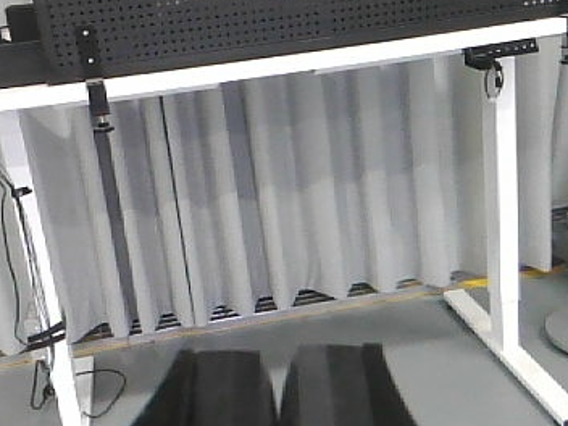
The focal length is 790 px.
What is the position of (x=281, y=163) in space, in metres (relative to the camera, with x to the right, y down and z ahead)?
(-0.007, -0.133, 2.146)

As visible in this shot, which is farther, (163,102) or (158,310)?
(158,310)

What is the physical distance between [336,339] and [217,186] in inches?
20.32

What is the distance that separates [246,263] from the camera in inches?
86.64

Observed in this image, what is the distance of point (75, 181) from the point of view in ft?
6.807

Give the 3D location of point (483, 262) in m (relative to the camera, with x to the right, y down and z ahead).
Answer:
(0.589, 0.146, 2.365)

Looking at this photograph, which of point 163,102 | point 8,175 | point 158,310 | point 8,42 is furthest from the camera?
point 158,310

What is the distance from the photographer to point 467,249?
2370 millimetres

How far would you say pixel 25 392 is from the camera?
199.6 centimetres

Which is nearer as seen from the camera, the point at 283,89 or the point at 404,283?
the point at 283,89

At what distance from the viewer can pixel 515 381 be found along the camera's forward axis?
6.074 feet

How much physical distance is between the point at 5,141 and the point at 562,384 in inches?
51.66

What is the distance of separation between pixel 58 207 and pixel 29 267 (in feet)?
1.573

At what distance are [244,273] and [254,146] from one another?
36.2 cm

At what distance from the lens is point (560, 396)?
5.724ft

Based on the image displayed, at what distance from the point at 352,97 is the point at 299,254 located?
0.468 meters

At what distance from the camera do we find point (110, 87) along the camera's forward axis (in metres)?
1.317

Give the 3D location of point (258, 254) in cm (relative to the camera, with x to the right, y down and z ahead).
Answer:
(-7.0, 11.6, 223.3)

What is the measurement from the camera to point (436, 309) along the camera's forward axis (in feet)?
7.317

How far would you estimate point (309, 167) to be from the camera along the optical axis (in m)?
2.167

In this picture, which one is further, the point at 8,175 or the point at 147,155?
the point at 147,155

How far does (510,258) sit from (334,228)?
0.530 m

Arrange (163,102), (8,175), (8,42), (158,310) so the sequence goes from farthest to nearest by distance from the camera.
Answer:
(158,310) > (163,102) > (8,175) > (8,42)
